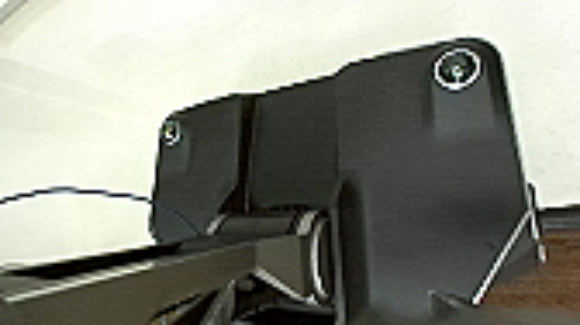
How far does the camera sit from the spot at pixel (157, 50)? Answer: 1.13 m.
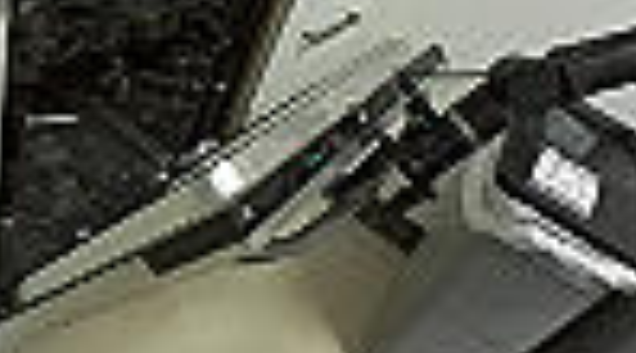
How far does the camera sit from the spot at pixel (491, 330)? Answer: 1.10 m.
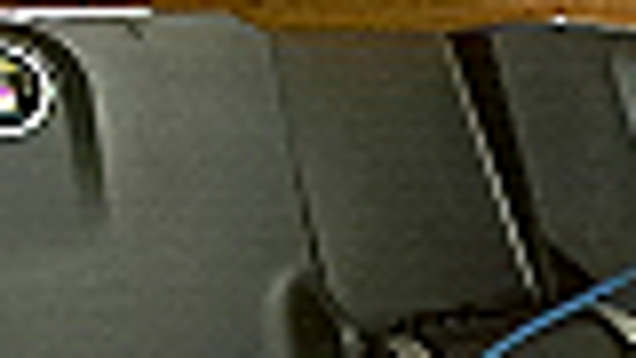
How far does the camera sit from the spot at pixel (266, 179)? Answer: 0.49 m.
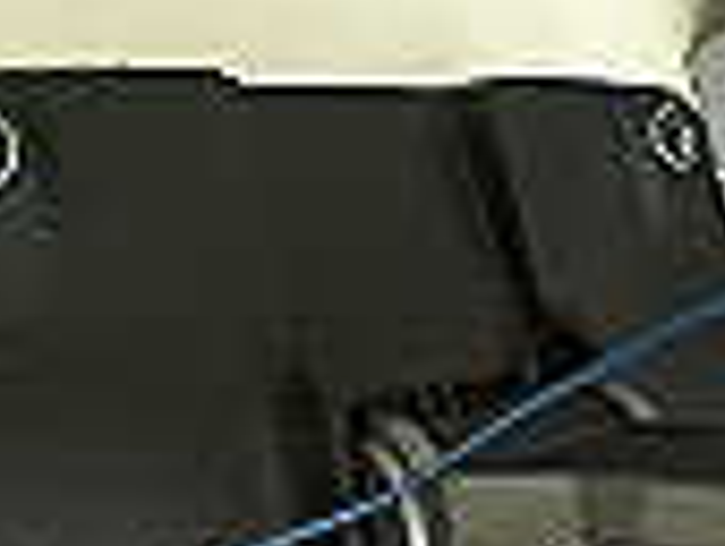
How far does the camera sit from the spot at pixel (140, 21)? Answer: 0.78 m.
